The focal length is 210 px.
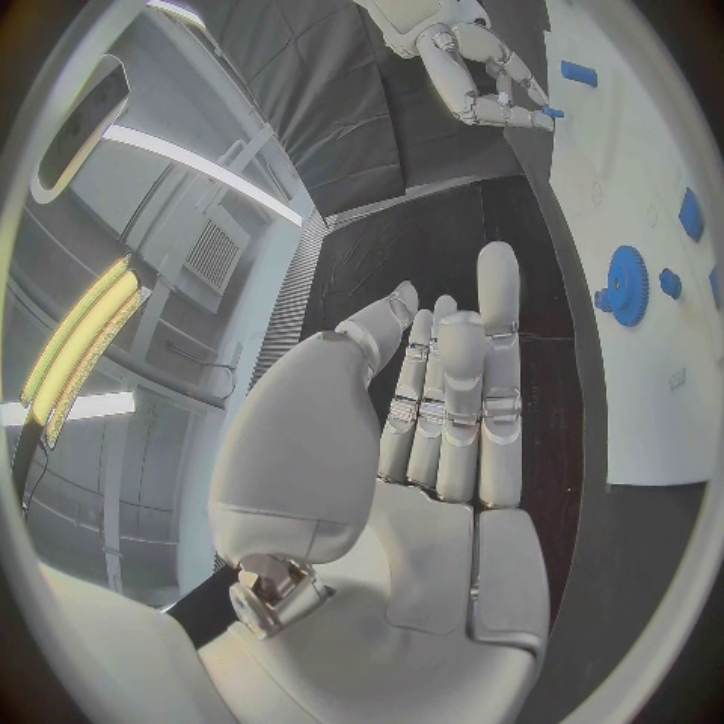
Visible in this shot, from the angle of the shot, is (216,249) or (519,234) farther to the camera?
(216,249)

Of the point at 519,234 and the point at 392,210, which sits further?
the point at 392,210

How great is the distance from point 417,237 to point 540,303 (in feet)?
2.092

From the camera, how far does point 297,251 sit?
1508 millimetres

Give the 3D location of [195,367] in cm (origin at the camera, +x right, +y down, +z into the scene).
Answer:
(-156.8, 3.1, 150.4)

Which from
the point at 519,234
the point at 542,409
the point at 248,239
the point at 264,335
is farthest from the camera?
the point at 248,239

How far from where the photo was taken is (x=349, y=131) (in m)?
0.915

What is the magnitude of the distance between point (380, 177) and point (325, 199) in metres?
0.443

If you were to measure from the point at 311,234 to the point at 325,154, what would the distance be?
54.6 centimetres

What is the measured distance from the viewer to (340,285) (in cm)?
113.1

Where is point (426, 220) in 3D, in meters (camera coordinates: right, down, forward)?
(0.321, -0.608, 0.970)

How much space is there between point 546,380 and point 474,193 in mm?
834

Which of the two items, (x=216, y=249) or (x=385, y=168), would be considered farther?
(x=216, y=249)

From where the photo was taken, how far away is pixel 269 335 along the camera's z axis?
52.51 inches

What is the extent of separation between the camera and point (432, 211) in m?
0.967

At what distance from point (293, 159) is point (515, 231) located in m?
1.375

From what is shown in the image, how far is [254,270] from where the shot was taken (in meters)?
1.700

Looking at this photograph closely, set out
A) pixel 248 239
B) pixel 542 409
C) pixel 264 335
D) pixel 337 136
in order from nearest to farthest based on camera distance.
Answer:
pixel 542 409
pixel 337 136
pixel 264 335
pixel 248 239

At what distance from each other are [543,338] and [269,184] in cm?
307.7

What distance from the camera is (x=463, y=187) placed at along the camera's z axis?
912 mm

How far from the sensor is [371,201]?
1.237 m

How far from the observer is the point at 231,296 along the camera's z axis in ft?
5.558

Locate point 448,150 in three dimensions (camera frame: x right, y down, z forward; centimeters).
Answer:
(47.3, -97.4, 87.6)
